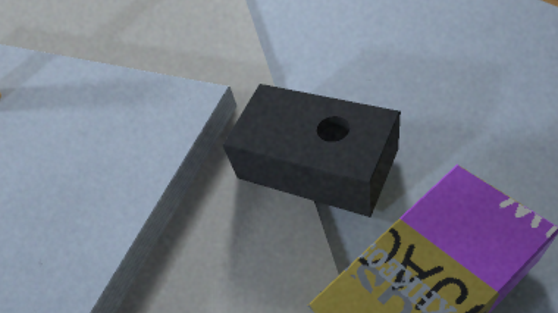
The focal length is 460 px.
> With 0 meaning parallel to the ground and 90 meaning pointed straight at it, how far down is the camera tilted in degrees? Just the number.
52
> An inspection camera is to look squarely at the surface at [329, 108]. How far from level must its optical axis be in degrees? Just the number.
90
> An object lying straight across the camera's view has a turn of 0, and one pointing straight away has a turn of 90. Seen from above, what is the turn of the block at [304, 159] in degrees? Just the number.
25
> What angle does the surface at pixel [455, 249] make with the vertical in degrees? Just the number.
90
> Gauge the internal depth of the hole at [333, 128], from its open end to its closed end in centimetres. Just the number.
0.6
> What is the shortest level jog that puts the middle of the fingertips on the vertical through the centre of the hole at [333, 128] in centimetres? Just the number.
8.7
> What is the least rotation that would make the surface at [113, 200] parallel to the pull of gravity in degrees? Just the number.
90
